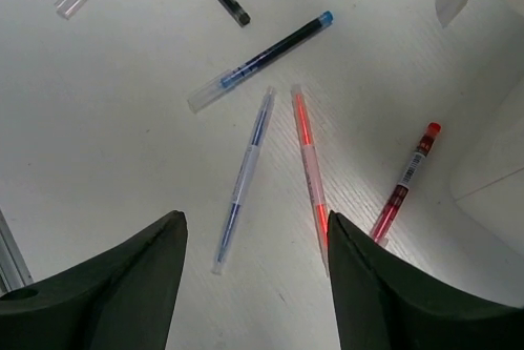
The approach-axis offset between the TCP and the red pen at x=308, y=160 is 128 millimetres.
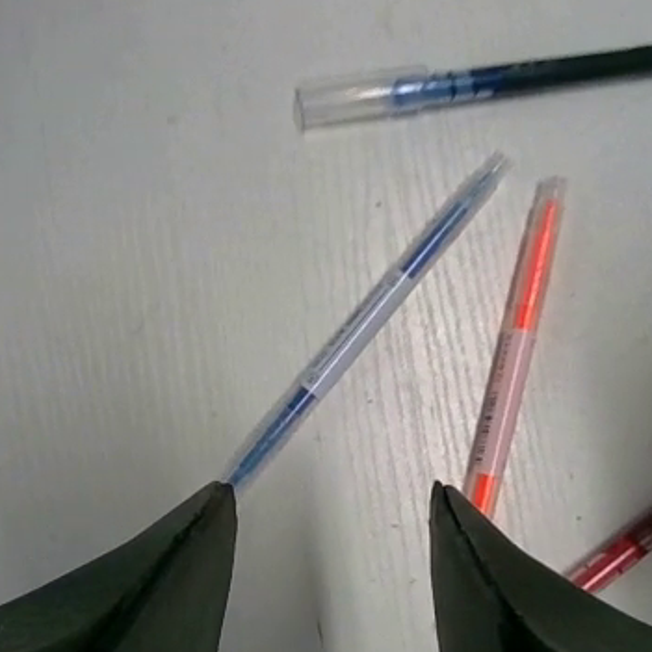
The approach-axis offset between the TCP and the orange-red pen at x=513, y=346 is 86 millimetres.
